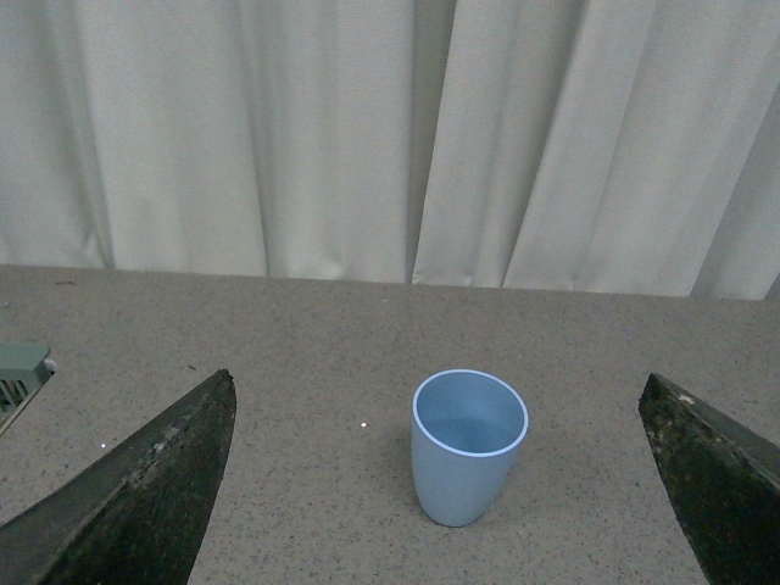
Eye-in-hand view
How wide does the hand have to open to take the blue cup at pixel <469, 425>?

Maybe 0.069 metres.

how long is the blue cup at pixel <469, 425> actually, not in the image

Looks like 0.113 metres.

